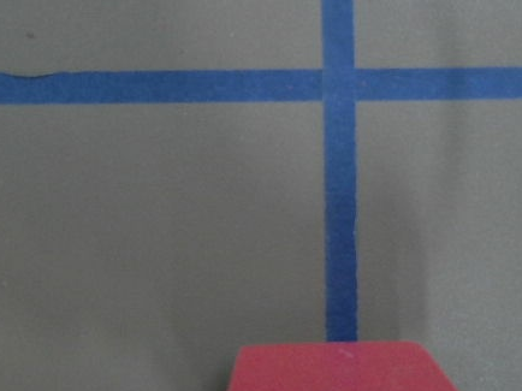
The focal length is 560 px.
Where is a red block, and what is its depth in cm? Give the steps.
Position in the image: (334, 377)
Edges: (232, 377), (448, 377)
Size in the image = 448 - 232 = 216 px
Physical size ~ 5.2 cm
Distance from the camera = focal length * physical size / size in the image = 560 * 5.2 / 216 = 13.5 cm
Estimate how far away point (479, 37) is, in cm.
17.4
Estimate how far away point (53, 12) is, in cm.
17.4
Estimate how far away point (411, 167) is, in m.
0.174
